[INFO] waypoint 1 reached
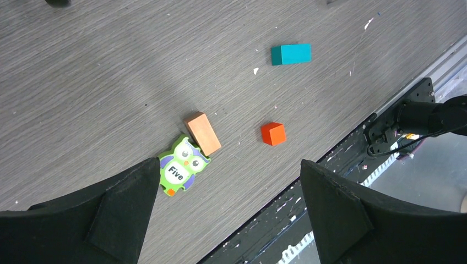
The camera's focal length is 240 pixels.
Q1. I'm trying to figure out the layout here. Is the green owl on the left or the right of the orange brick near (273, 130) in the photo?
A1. left

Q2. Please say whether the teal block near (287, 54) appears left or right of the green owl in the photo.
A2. right

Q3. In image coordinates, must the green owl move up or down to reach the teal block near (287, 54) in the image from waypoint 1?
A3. up

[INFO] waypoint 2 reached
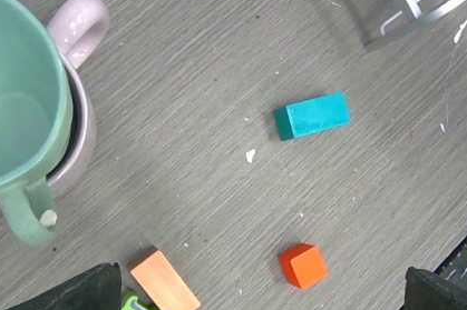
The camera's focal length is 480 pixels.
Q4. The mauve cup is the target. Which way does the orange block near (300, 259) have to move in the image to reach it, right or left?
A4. left

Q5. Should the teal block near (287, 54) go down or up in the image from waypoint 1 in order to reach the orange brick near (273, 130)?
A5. down

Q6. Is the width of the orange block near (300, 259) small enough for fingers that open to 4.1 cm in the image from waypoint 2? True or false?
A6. true

